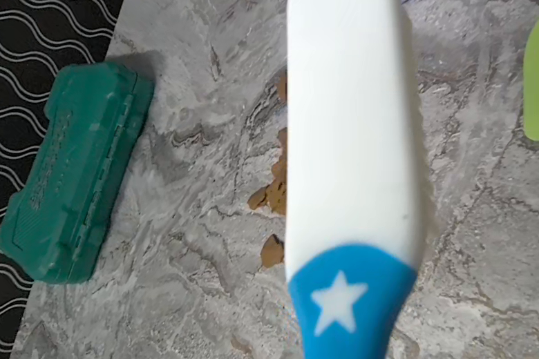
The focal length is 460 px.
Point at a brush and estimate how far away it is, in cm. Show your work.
Pixel: (354, 235)
Opposite edges: (285, 267), (417, 270)
Size in pixels = √((417 - 285)² + (270 - 267)²) = 132 px
Physical size ≈ 3.0 cm
Distance = focal length · physical size / size in pixels = 460 · 3.0 / 132 = 10.5 cm
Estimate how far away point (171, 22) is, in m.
0.593
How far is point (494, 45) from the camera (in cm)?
30.1
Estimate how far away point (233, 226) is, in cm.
40.5
